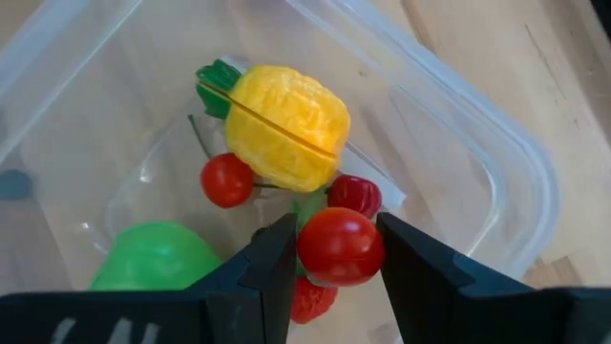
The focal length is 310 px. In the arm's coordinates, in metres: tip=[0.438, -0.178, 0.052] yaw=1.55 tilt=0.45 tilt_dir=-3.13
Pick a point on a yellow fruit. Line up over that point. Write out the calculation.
Yellow fruit: at (285, 124)
Where the gripper would land: (337, 226)
Gap right in the image: about -0.019 m
Gap up in the image: about 0.038 m
Image right, in the arm's axes = (cos(yaw), sin(yaw)) = (cos(1.55), sin(1.55)) = (0.021, 1.000)
Image up, in the arm's axes = (-sin(yaw), cos(yaw)) = (-1.000, 0.021)
Move = gap right * image right + gap up * image up = -0.019 * (0.021, 1.000) + 0.038 * (-1.000, 0.021) = (-0.038, -0.018) m
New position = tip + move = (0.438, -0.178) + (-0.038, -0.018) = (0.400, -0.196) m
Distance to move = sqrt((-0.038)^2 + (-0.018)^2) = 0.042 m
Lined up to begin with (within 0.02 m)? 0.042 >= 0.02, so no
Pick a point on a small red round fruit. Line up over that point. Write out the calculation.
Small red round fruit: at (341, 246)
Where the gripper would land: (337, 226)
Gap right in the image: about 0.000 m
Gap up in the image: about -0.004 m
Image right, in the arm's axes = (cos(yaw), sin(yaw)) = (cos(1.55), sin(1.55)) = (0.021, 1.000)
Image up, in the arm's axes = (-sin(yaw), cos(yaw)) = (-1.000, 0.021)
Move = gap right * image right + gap up * image up = 0.000 * (0.021, 1.000) + (-0.004) * (-1.000, 0.021) = (0.004, 0.000) m
New position = tip + move = (0.438, -0.178) + (0.004, 0.000) = (0.442, -0.178) m
Distance to move = sqrt(0.004^2 + 0.000^2) = 0.004 m
Lined up to begin with (within 0.02 m)? 0.004 < 0.02, so yes
